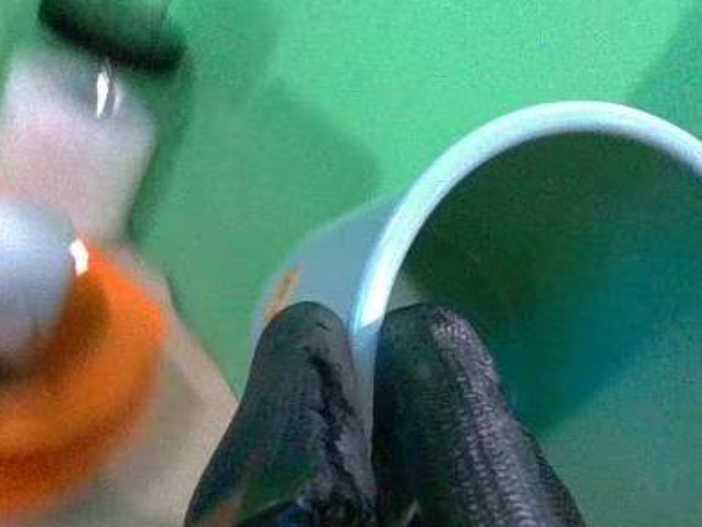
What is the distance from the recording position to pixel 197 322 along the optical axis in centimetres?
45.1

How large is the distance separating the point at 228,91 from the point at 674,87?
266 mm

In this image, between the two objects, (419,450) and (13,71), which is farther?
(13,71)

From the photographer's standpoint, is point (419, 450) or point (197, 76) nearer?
point (419, 450)

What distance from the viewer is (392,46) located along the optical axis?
35.8 cm

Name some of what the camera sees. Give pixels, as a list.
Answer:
- cup (594,347)

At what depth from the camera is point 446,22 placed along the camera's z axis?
1.101 ft

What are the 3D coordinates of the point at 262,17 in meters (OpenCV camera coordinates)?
(-0.053, -0.145, 0.431)

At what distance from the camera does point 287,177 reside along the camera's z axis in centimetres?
40.2

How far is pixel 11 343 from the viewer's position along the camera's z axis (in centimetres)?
28.2

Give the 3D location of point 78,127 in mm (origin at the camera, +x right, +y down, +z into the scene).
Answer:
(-162, -81, 426)

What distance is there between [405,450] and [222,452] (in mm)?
18

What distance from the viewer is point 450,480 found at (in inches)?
2.51

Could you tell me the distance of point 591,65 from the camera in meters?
0.286

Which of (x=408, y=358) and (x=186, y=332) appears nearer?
(x=408, y=358)

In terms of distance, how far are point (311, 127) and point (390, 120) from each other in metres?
0.055

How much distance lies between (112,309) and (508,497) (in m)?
0.314

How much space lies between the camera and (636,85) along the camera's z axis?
10.74 inches
